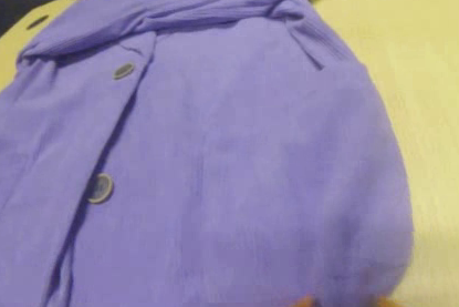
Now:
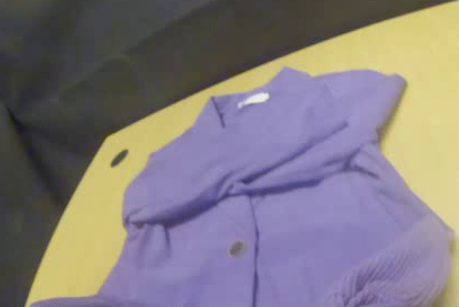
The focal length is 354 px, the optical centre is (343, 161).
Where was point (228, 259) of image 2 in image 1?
[109, 83]
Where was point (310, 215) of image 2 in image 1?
[214, 48]
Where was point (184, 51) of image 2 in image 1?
out of view
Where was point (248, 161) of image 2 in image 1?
[167, 2]
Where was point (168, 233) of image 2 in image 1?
[58, 70]
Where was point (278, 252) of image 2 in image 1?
[166, 77]
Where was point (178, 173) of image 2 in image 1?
[92, 14]
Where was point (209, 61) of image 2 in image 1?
out of view
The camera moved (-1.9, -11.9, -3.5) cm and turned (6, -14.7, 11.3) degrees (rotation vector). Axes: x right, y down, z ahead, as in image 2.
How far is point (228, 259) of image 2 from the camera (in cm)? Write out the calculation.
Same point in image 1: (109, 83)
Lens distortion: too large to triangulate
Depth by eye ≈ 31.5 cm
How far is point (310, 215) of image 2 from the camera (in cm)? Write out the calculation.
Same point in image 1: (214, 48)
Lens distortion: too large to triangulate
Depth by eye ≈ 33.1 cm
